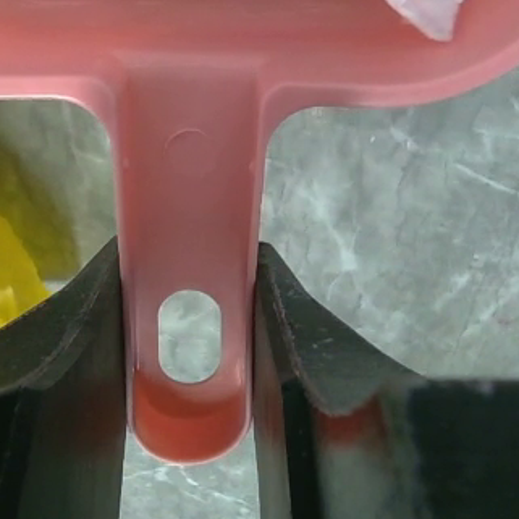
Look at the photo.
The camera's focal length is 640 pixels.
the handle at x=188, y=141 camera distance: 4in
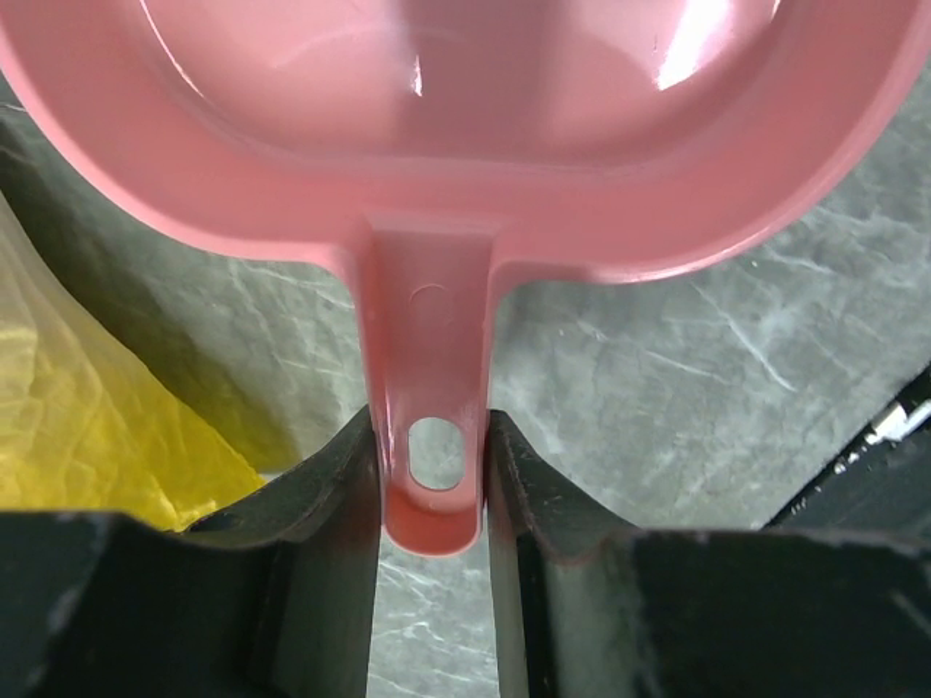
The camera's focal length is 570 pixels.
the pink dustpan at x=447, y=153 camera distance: 5in
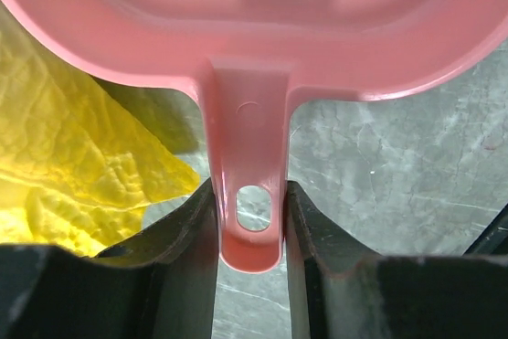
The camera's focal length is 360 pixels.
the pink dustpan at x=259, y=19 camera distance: 5in
